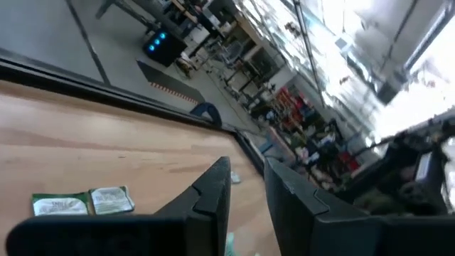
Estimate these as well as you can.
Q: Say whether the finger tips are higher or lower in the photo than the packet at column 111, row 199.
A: higher
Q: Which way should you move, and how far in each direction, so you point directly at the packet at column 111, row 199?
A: 14.8 cm to the left and 11.2 cm down
